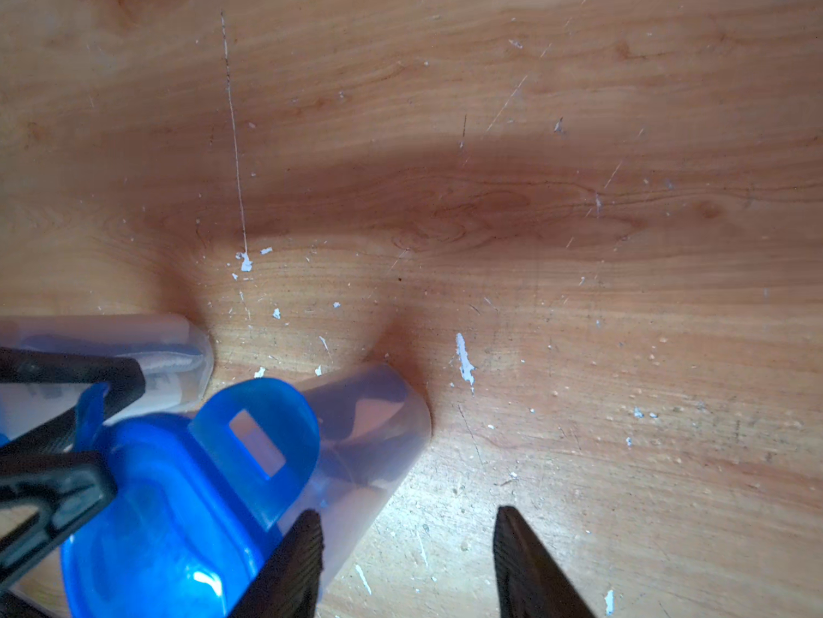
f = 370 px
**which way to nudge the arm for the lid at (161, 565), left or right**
Left.

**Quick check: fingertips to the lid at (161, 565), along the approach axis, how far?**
0.9 cm from the fingertips.

